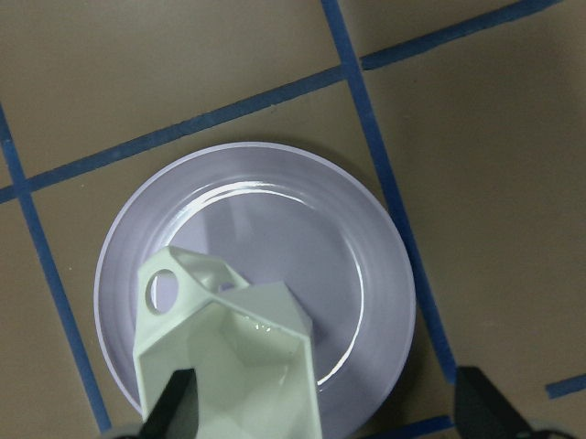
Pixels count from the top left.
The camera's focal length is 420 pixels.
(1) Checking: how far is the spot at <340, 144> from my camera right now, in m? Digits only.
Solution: 0.274
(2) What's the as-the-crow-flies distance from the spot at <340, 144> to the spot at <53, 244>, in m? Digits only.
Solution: 0.208
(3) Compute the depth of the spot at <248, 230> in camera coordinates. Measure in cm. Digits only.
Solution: 27.6
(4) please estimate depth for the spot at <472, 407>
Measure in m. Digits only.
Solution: 0.131
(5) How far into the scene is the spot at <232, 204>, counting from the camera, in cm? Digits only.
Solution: 27.5
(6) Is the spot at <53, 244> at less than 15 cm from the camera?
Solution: No
